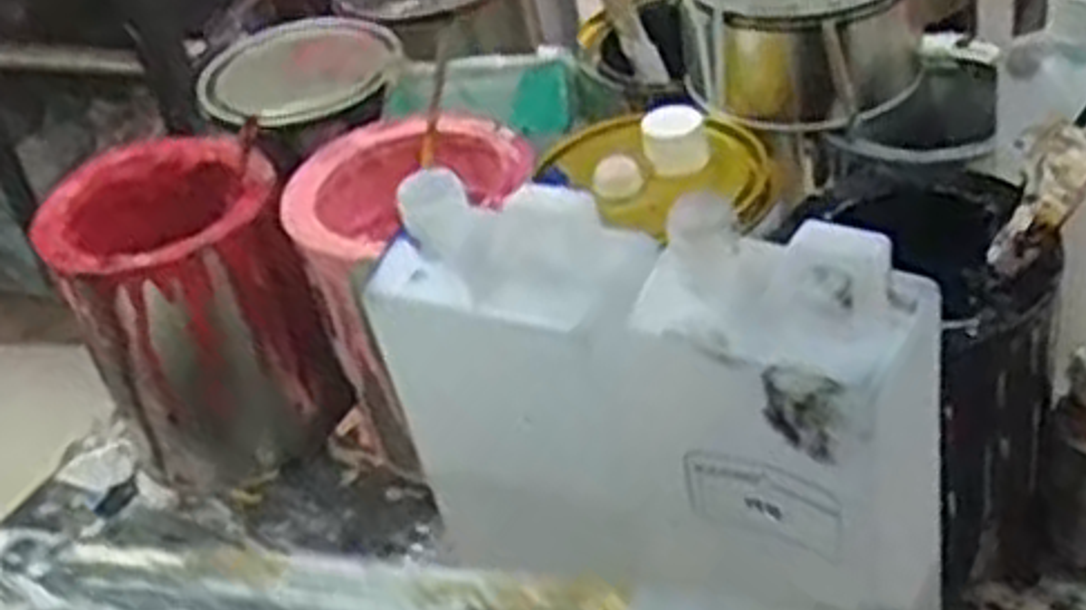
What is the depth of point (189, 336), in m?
0.644
